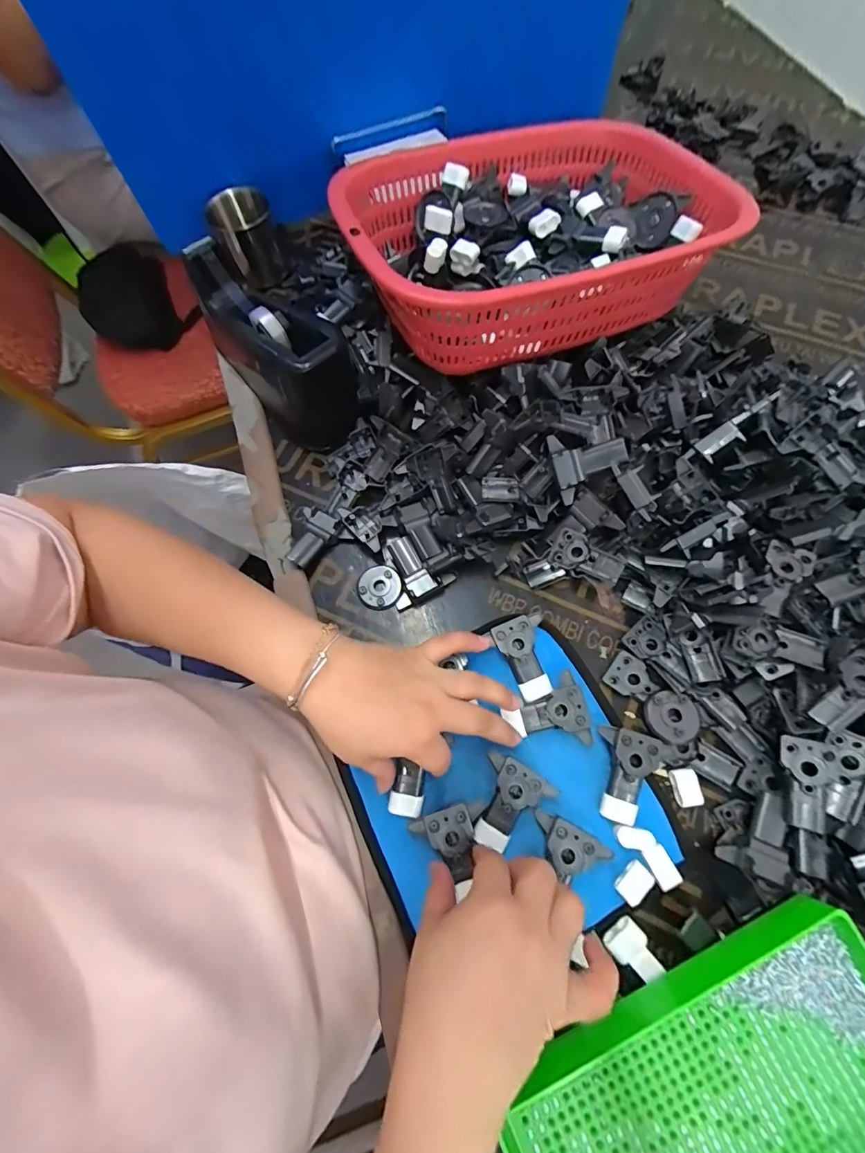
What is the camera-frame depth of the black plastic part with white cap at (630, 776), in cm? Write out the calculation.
Opposite edges: (630, 729), (630, 826)
Physical span across the line of sight ≈ 7.3 cm
Apparent span = 826 - 729 = 97 px
Focal length ≈ 450 px
Distance from the camera = focal length × physical span / apparent span = 450 × 7.3 / 97 = 33.9 cm
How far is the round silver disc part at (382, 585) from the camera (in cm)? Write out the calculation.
Opposite edges: (356, 588), (403, 588)
Physical span across the line of sight ≈ 4.3 cm
Apparent span = 403 - 356 = 47 px
Distance from the camera = focal length × physical span / apparent span = 450 × 4.3 / 47 = 41.2 cm
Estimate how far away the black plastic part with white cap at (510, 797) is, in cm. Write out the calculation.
Opposite edges: (540, 776), (477, 844)
Physical span across the line of sight ≈ 6.9 cm
Apparent span = √((540 - 477)² + (844 - 776)²) = 93 px
Distance from the camera = focal length × physical span / apparent span = 450 × 6.9 / 93 = 33.4 cm
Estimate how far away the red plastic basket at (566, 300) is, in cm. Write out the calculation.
Opposite edges: (375, 287), (754, 198)
Physical span across the line of sight ≈ 35.9 cm
Apparent span = √((754 - 375)² + (287 - 198)²) = 389 px
Distance from the camera = focal length × physical span / apparent span = 450 × 35.9 / 389 = 41.5 cm
